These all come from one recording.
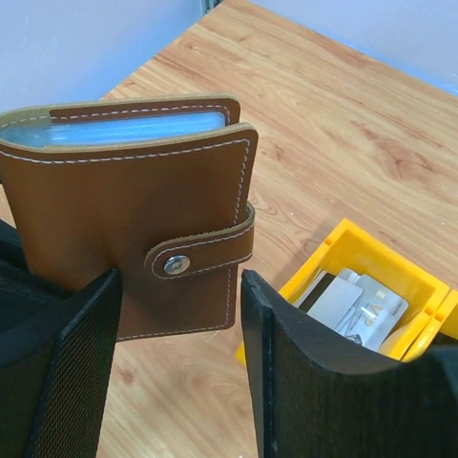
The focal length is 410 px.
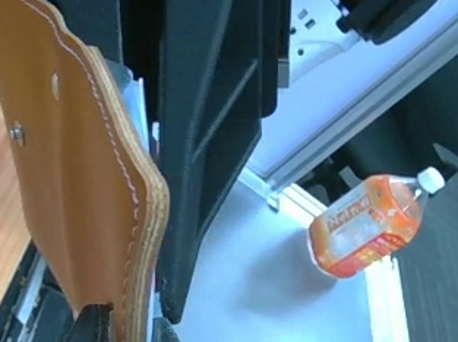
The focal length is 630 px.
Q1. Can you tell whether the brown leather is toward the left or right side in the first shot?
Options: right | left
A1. left

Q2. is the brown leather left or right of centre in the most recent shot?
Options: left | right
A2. left

